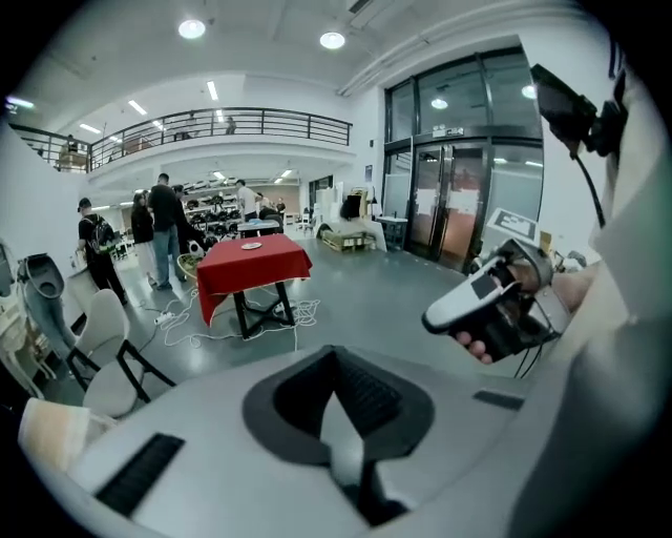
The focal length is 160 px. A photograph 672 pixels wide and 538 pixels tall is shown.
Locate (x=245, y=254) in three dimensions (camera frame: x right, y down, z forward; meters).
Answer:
(-0.593, -0.097, 0.986)

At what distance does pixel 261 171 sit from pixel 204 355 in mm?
5559

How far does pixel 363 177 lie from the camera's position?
162.31 inches

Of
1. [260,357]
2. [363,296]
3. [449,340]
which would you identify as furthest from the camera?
[363,296]

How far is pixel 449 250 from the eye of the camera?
2.76m

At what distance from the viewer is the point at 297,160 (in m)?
4.09

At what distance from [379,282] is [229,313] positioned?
6.613 feet

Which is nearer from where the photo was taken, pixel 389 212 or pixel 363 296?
pixel 363 296

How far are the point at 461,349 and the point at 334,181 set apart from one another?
6.02 m

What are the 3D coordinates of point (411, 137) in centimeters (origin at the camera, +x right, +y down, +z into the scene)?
(178.9, -303.7, 278.7)

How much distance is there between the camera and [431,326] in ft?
0.42

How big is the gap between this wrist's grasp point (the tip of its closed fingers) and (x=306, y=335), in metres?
1.35

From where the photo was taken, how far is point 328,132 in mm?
3849

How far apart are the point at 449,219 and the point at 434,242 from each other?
594 millimetres

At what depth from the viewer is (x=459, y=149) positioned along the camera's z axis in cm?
206.3

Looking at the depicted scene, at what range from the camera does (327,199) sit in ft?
17.76

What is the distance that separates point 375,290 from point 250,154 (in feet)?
13.93

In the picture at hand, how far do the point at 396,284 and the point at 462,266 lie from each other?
1.61m

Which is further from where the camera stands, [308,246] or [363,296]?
[308,246]

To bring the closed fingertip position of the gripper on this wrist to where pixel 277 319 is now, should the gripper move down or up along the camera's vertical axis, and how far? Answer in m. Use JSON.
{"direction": "down", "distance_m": 0.434}

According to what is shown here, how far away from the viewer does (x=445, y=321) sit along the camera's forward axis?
11.9cm

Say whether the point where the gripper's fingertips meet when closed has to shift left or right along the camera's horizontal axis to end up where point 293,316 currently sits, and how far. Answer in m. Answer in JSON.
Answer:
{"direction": "left", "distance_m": 0.380}

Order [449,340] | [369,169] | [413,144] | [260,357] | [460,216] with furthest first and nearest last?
[369,169] → [413,144] → [460,216] → [449,340] → [260,357]

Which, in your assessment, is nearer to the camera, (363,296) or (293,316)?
(293,316)

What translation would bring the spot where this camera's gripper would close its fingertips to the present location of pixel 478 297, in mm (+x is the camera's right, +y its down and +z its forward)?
(122, -28, 1)

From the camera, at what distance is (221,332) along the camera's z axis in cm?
124.6

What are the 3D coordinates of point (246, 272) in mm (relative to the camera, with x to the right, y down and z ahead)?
(-559, 22, 946)
